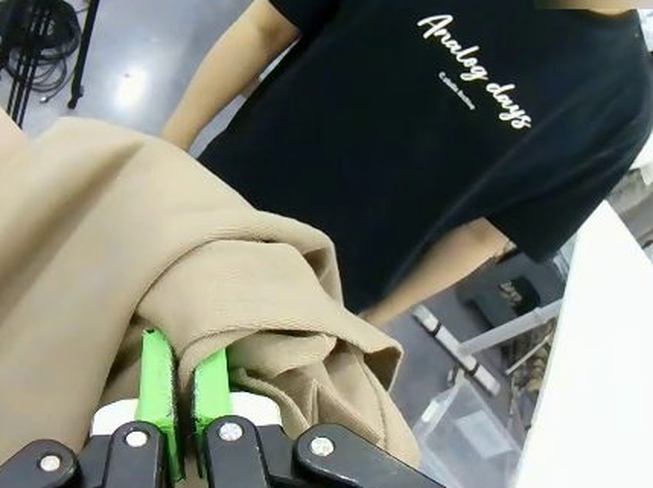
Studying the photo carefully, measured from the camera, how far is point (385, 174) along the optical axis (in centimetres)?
59.8

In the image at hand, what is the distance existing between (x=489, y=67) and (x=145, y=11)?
2.08 m

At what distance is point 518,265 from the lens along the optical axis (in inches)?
88.95

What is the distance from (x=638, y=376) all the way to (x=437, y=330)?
97.0 cm

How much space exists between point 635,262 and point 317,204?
4.491 ft

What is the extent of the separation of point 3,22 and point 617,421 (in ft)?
7.51

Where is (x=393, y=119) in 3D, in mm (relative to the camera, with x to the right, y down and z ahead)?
(71, -130, 568)

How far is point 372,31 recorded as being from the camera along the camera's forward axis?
1.781 ft

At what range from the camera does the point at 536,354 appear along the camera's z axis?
2424 millimetres

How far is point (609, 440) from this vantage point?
1.05 m

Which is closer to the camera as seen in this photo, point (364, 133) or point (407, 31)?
point (407, 31)

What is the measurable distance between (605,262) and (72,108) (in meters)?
1.75

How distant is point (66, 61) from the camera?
180.9cm

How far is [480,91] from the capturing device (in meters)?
0.52

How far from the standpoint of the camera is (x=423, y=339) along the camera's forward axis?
2.15m

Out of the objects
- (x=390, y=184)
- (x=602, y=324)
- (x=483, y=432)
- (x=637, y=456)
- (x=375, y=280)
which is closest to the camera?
(x=390, y=184)

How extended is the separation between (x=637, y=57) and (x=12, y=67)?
1.88m

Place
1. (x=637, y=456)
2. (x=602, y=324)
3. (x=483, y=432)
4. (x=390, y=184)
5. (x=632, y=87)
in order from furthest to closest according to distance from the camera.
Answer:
(x=483, y=432), (x=602, y=324), (x=637, y=456), (x=390, y=184), (x=632, y=87)

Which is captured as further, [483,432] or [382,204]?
[483,432]

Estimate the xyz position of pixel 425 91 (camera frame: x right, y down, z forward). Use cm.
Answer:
(10.1, -15.3, 54.1)

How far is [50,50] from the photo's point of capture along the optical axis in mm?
1793

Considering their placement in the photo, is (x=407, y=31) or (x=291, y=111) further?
(x=291, y=111)

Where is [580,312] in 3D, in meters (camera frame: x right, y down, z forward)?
(0.598, 0.162, 1.208)
